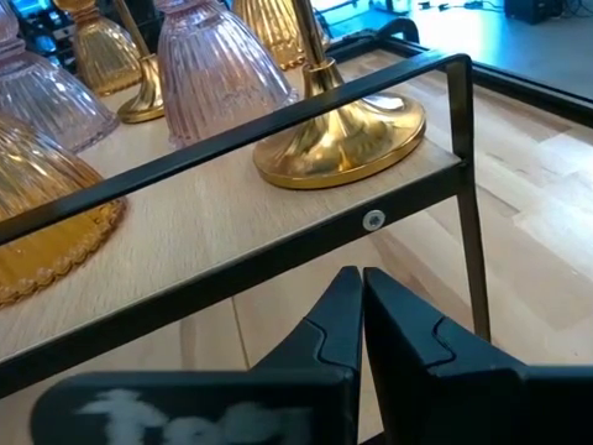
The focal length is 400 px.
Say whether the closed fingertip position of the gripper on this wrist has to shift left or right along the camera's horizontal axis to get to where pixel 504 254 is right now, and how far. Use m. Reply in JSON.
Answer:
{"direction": "right", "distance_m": 0.127}

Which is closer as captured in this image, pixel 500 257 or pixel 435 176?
pixel 435 176

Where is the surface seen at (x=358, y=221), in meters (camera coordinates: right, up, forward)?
(0.020, 0.000, 0.125)

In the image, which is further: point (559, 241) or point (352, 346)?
point (559, 241)

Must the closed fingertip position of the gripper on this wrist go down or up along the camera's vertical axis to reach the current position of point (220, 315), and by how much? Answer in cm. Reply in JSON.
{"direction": "down", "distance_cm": 5.2}

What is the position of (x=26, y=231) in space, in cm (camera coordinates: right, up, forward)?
(-6.3, -0.2, 9.9)

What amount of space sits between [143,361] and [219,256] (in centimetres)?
21.6

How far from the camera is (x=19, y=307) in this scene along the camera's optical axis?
0.444ft

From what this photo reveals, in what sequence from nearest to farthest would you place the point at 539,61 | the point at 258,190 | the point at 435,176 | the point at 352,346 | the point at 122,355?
the point at 352,346
the point at 435,176
the point at 258,190
the point at 122,355
the point at 539,61

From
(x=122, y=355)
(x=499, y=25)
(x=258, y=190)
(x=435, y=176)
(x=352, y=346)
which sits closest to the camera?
(x=352, y=346)

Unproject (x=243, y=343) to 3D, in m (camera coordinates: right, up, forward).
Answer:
(-0.036, -0.083, 0.283)

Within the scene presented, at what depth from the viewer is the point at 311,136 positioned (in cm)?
13.5

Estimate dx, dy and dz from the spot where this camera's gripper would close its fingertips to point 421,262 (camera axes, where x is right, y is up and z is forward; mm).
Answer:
(72, -11, 181)

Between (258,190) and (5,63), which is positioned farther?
(5,63)

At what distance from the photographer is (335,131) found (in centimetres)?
13.3

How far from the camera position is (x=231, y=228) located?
133mm

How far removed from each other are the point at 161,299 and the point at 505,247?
9.57 inches

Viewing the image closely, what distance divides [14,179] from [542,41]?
3343mm

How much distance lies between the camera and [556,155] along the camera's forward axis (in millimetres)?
334

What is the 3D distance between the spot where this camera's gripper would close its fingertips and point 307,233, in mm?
27

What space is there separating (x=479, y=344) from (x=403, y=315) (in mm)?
15

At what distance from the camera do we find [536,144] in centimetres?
35.6

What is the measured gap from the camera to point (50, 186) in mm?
143

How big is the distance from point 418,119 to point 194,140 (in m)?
0.102

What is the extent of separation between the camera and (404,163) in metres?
0.132

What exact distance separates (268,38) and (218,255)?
0.641ft

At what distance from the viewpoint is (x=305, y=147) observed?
13.6cm
